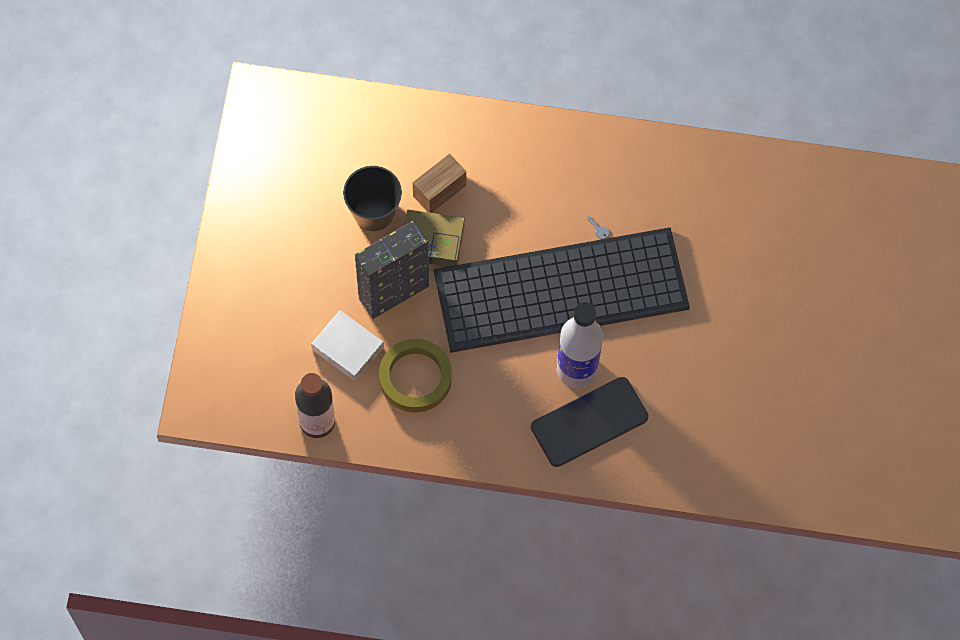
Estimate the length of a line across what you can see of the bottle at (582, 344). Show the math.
Real size ≈ 5.7 cm
Edges: (560, 342), (601, 347)
Apparent size = √((601 − 560)² + (347 − 342)²) = 41 px
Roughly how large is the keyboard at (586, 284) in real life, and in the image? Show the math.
Real size ≈ 35.6 cm
Edges: (442, 310), (680, 268)
Apparent size = √((680 − 442)² + (310 − 268)²) = 242 px
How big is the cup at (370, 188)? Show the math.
Real size ≈ 9.5 cm
Edges: (360, 168), (388, 224)
Apparent size = √((388 − 360)² + (224 − 168)²) = 63 px
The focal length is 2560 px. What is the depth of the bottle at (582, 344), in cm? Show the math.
Distance from the camera = focal length × real size ÷ apparent size = 2560 × 5.7 ÷ 41 = 355.9 cm
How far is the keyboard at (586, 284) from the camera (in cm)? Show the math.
Distance from the camera = focal length × real size ÷ apparent size = 2560 × 35.6 ÷ 242 = 376.6 cm
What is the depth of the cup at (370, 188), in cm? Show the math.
Distance from the camera = focal length × real size ÷ apparent size = 2560 × 9.5 ÷ 63 = 386.0 cm
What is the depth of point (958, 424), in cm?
371.3
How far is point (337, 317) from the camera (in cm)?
373.4
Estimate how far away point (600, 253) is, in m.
3.783
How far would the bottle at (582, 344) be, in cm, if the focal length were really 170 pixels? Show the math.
Distance from the camera = focal length × real size ÷ apparent size = 170 × 5.7 ÷ 41 = 23.6 cm
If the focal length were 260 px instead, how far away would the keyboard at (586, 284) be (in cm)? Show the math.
Distance from the camera = focal length × real size ÷ apparent size = 260 × 35.6 ÷ 242 = 38.2 cm
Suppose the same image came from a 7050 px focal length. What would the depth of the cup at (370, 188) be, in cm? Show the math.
Distance from the camera = focal length × real size ÷ apparent size = 7050 × 9.5 ÷ 63 = 1063.1 cm
